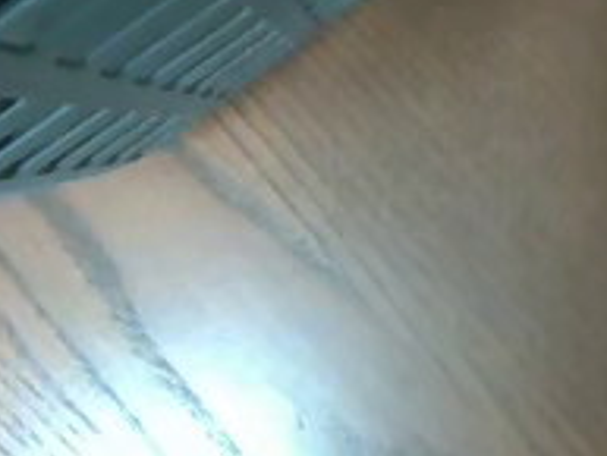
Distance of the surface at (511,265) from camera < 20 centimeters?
no
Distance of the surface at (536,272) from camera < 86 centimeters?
yes
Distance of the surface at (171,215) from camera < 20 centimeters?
no
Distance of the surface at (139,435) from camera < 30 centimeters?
no
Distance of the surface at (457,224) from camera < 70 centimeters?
yes
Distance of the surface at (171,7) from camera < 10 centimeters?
no
